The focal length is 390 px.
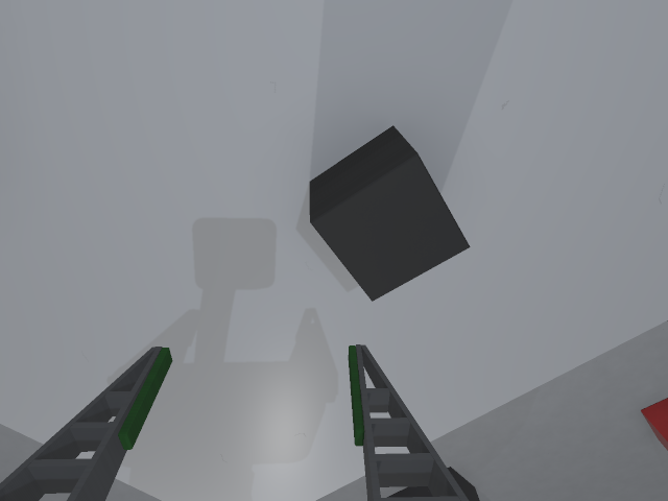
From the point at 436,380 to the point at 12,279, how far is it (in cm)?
28.3

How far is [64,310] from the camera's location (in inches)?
9.39

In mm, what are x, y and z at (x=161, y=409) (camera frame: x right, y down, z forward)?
(-128, 118, 288)

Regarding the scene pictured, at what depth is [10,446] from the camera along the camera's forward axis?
1.313 metres

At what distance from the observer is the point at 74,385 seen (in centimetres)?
27.0

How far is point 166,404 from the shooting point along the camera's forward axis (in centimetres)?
28.5

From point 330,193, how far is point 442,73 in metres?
0.080

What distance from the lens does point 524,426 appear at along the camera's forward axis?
4.662 feet

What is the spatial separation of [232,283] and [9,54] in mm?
148

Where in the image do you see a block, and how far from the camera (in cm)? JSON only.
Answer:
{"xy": [384, 215], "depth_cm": 16.2}

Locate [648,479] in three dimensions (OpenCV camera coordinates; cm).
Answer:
(134.4, 97.8, 165.4)

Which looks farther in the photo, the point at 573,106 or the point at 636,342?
the point at 636,342

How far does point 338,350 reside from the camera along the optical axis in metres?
0.268

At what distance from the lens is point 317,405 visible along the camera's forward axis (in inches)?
11.62

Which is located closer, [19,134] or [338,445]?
[19,134]

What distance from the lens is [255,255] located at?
0.227 m
